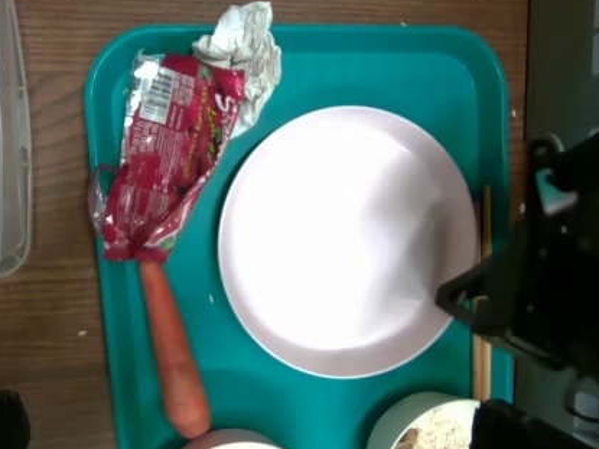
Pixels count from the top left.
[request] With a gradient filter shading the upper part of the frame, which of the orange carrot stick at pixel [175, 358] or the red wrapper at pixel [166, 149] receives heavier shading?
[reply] the red wrapper
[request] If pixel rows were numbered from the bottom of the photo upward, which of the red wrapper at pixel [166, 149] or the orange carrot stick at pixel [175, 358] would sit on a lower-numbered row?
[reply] the orange carrot stick
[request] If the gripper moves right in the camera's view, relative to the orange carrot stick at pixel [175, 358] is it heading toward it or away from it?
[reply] away from it
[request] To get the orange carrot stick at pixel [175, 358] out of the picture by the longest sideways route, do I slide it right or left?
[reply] right
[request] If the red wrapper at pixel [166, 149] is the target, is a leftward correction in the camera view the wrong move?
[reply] no
